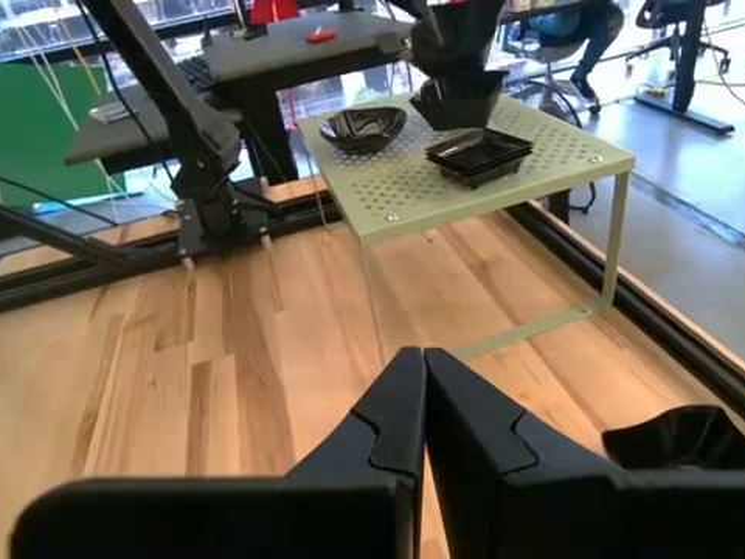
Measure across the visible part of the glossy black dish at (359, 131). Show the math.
Real size ≈ 7.6 cm
Opposite edges: (322, 133), (401, 129)
Apparent size = sqrt((401 - 322)^2 + (133 - 129)^2) = 79 px
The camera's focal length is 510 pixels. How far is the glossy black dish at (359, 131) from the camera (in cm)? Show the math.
Depth = focal length * real size / apparent size = 510 * 7.6 / 79 = 49.1 cm
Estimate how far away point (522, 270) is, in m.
0.545
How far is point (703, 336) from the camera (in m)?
0.404
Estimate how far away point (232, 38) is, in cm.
130.6
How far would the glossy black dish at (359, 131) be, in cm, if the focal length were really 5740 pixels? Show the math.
Depth = focal length * real size / apparent size = 5740 * 7.6 / 79 = 552.2 cm
